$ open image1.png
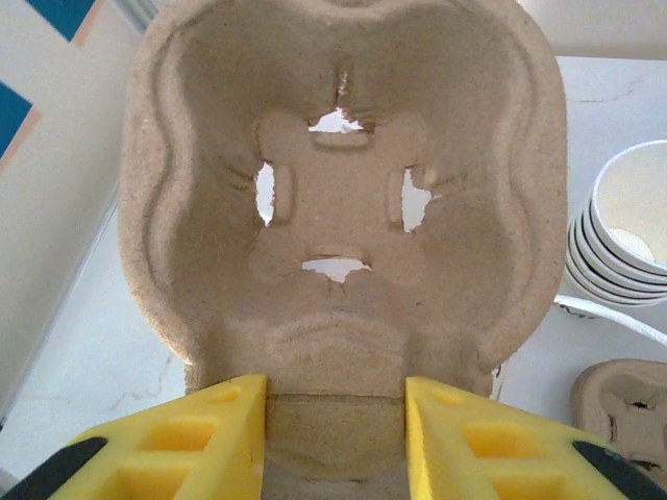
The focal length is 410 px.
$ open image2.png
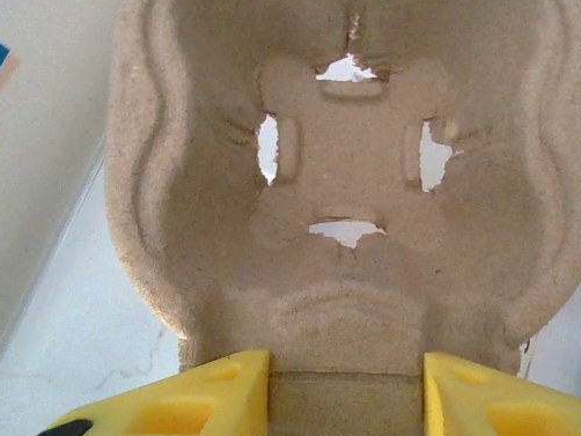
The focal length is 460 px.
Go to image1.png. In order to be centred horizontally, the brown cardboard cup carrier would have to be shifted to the left.
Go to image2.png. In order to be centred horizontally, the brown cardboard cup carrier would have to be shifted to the left.
